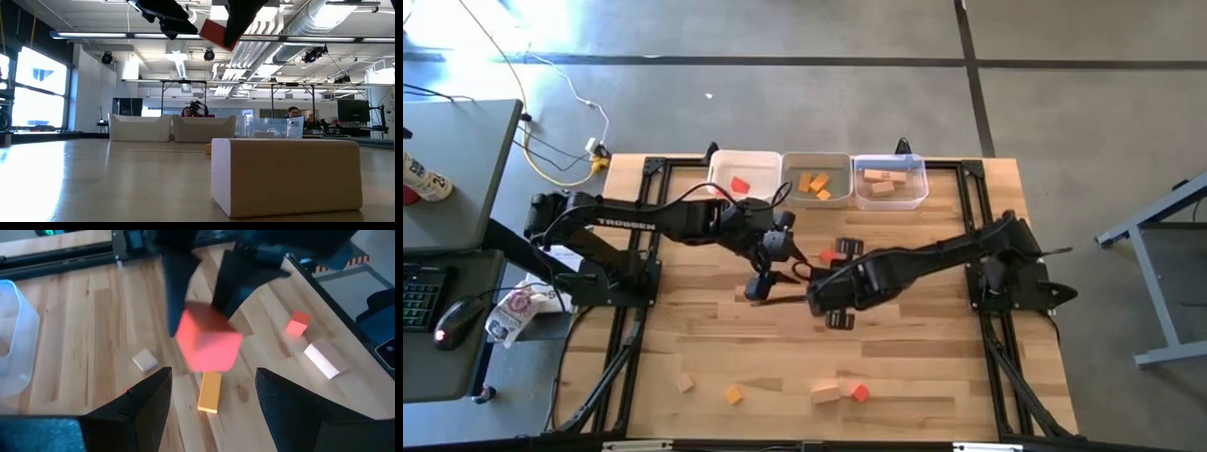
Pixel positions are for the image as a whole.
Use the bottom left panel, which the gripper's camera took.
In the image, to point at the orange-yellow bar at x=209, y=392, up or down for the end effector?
down

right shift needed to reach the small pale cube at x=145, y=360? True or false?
false

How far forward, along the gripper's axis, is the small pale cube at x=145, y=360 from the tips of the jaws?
210mm

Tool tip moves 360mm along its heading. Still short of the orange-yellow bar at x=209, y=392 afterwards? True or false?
false

